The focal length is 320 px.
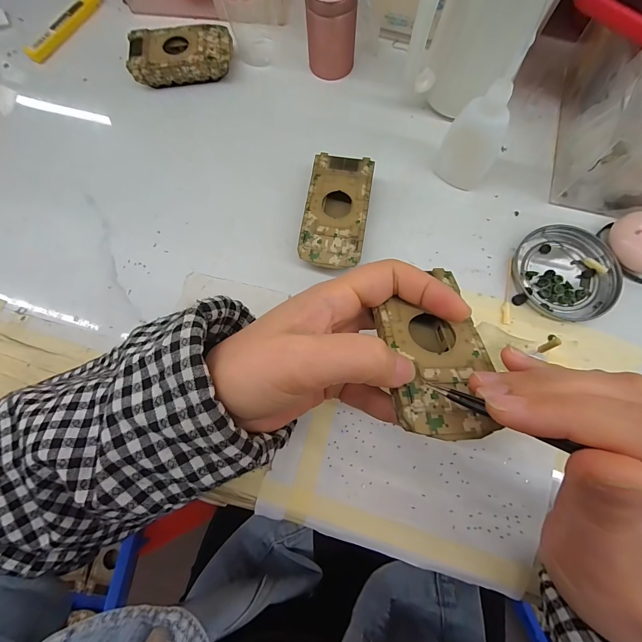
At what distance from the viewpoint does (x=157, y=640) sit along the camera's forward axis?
0.545 feet

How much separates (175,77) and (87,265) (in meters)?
0.199

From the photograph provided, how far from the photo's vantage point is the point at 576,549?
0.363 ft

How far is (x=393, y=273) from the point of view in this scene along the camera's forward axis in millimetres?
165

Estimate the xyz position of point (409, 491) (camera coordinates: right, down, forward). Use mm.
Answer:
(62, 119, 223)

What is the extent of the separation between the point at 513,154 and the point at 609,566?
305 mm

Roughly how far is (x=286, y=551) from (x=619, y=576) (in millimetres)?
323

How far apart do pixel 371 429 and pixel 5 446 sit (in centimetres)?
21.9

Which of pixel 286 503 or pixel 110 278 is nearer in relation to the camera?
pixel 286 503

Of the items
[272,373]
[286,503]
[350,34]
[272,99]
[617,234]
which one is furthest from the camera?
[272,99]

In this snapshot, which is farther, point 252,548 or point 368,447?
point 252,548

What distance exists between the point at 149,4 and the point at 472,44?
35.9 cm

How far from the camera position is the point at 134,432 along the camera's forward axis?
14.1 cm

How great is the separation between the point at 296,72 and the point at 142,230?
22.8 cm

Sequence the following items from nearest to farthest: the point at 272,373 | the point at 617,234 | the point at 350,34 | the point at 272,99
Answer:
1. the point at 272,373
2. the point at 617,234
3. the point at 350,34
4. the point at 272,99

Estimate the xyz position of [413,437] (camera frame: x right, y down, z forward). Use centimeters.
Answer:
(6.7, 8.5, 23.2)

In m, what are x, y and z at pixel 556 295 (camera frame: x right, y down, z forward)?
(0.187, -0.020, 0.253)

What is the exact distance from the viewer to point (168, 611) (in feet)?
0.599

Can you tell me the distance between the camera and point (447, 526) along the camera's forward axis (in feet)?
0.709

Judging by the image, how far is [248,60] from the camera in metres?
0.326

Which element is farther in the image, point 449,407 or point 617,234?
point 617,234

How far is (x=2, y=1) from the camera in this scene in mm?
353

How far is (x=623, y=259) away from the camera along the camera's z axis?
0.819ft
